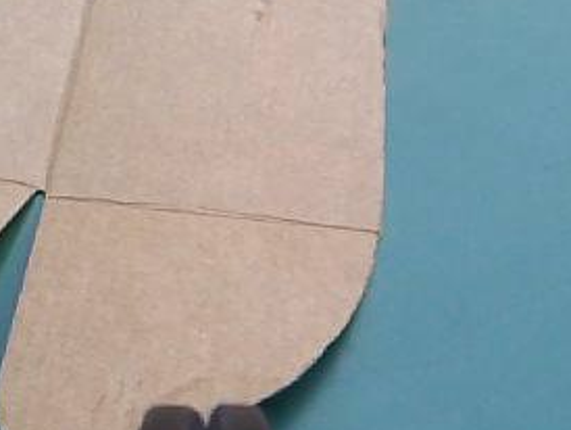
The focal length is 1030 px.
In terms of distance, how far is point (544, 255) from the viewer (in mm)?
296

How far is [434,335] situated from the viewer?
0.911 feet

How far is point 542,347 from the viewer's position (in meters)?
0.279

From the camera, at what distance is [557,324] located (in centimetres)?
28.4

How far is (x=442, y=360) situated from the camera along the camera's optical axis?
0.273 meters

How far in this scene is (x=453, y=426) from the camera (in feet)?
0.861

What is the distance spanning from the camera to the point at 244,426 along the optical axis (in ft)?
0.368

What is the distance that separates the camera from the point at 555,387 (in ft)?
0.892

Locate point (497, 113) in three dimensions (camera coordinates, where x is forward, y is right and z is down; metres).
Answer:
(0.325, 0.065, -0.031)

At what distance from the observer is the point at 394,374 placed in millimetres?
270

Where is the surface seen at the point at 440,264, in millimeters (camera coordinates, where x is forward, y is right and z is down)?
(291, 43, 14)

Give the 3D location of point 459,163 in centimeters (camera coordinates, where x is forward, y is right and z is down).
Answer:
(31.2, 5.1, -1.5)
